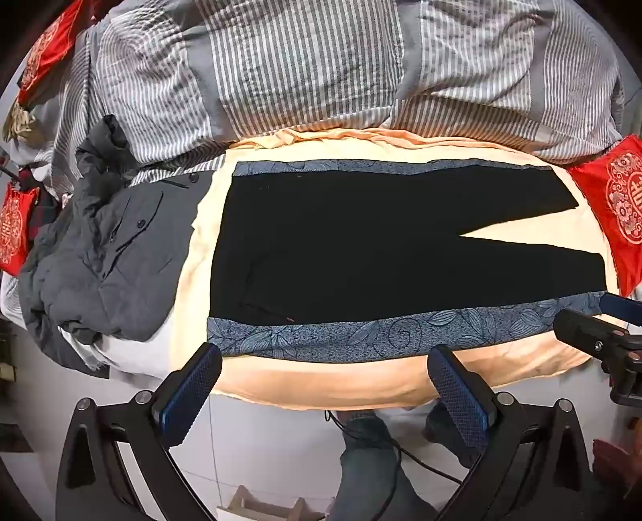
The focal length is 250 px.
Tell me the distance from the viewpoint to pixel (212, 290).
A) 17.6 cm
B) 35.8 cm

B

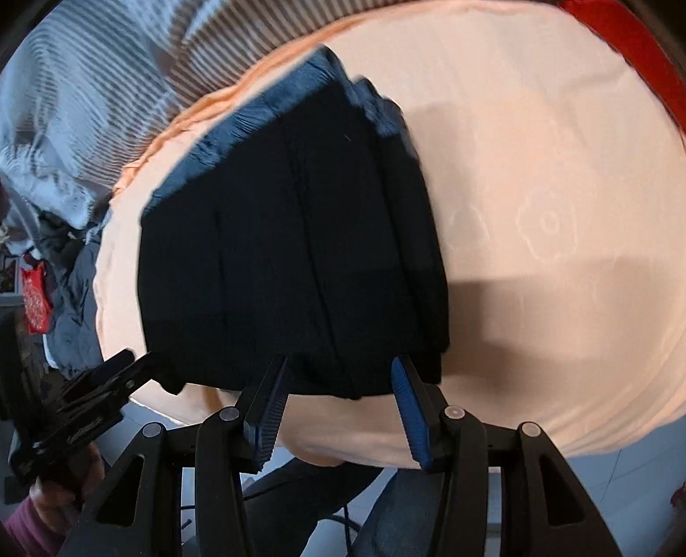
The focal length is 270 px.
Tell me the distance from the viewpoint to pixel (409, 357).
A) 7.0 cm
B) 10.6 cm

B

